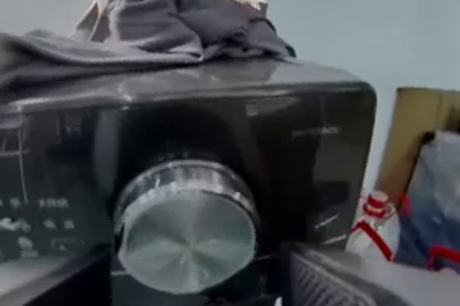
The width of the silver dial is 5.1cm.
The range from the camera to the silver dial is 8.1cm.
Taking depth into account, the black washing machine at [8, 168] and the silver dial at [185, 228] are 7.5cm apart.
